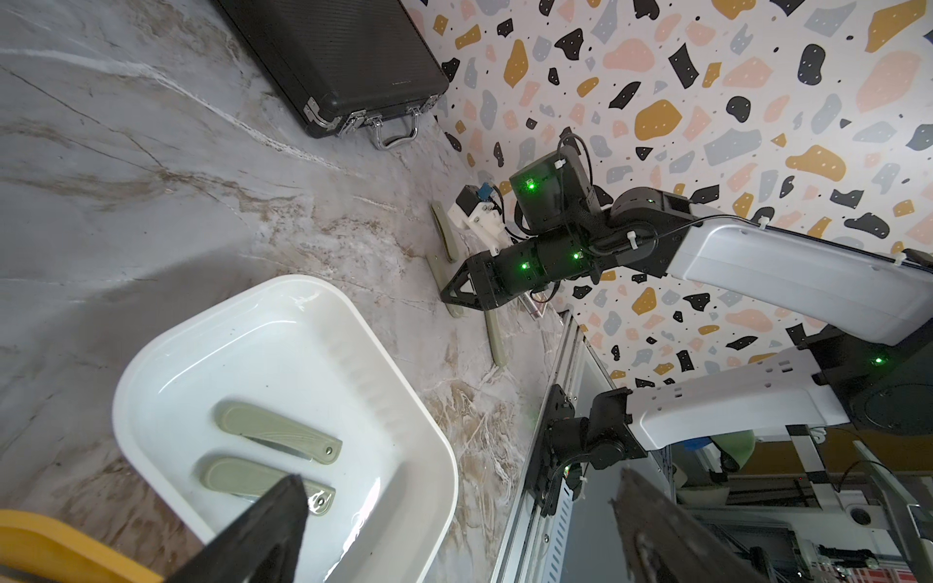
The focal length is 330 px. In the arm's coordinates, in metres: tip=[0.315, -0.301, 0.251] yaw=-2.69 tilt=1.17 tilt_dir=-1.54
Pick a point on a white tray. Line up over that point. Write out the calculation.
White tray: at (283, 349)
Spot straight below the gripper: (242, 502)
Gap right in the image ≈ -0.002 m
Gap up in the image ≈ 0.112 m
Image right, in the arm's axes = (cos(yaw), sin(yaw)) = (cos(-2.69), sin(-2.69)) = (-0.900, -0.436)
Image up, in the arm's axes = (-sin(yaw), cos(yaw)) = (0.436, -0.900)
Move = gap right × image right + gap up × image up = -0.002 × (-0.900, -0.436) + 0.112 × (0.436, -0.900) = (0.051, -0.100) m
Target = tip + move = (0.315, -0.301) + (0.051, -0.100) = (0.366, -0.401) m
Distance to move = √(0.051² + (-0.100)²) = 0.112 m
Lined up already (within 0.02 m)? 0.112 ≥ 0.02, so no
